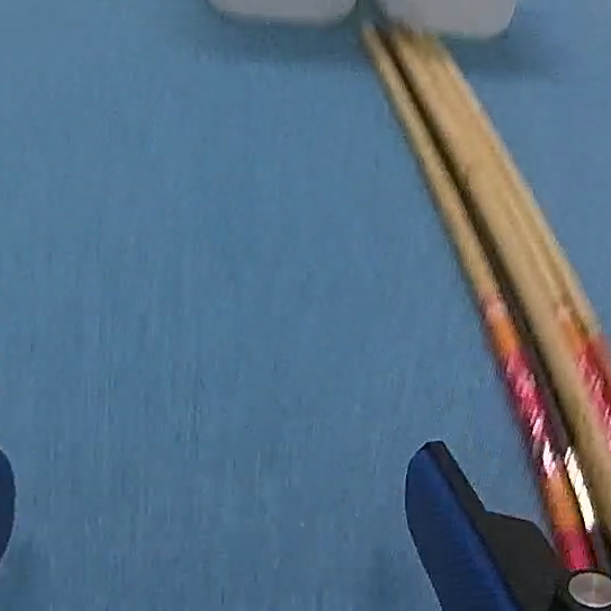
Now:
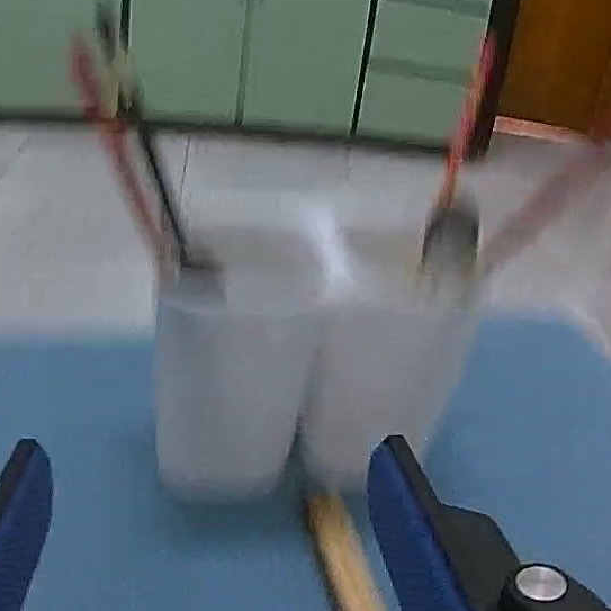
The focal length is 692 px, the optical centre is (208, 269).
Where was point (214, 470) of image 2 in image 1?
out of view
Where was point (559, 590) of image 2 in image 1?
on the gripper
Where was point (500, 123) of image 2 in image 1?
out of view
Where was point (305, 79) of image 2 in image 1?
out of view
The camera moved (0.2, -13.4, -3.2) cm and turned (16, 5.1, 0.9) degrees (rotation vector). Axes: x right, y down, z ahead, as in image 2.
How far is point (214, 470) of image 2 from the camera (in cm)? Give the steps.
Match in image 1: out of view, so can't triangulate
Estimated depth ≈ 31.6 cm
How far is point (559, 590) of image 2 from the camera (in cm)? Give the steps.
Match in image 1: it moves with the camera, so can't triangulate
Estimated depth ≈ 6.9 cm
